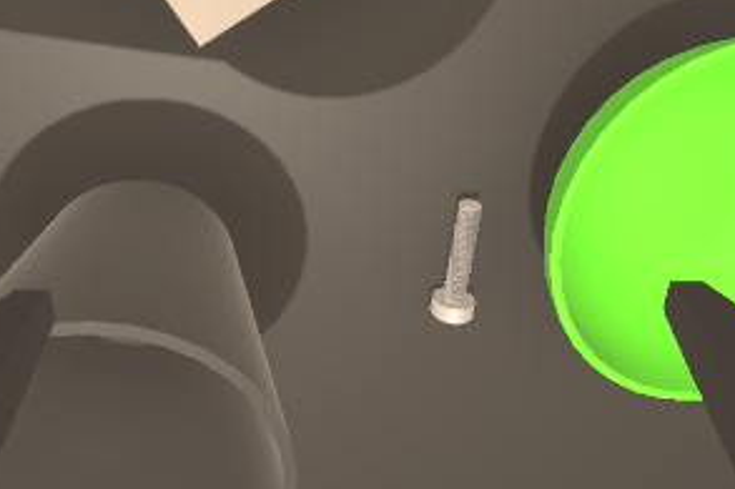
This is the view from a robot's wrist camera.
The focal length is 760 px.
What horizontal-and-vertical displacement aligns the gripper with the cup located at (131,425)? Left: 6.9 centimeters; down: 12.7 centimeters.
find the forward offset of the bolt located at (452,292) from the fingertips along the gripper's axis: Around 12.8 centimeters.
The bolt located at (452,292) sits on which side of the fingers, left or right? Right.
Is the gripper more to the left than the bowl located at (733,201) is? Yes.
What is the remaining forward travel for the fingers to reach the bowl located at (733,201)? Around 15.4 centimeters.
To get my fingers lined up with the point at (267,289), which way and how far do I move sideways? Left: 3.2 centimeters.
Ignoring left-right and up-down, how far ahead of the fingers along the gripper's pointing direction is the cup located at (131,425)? Around 8.2 centimeters.
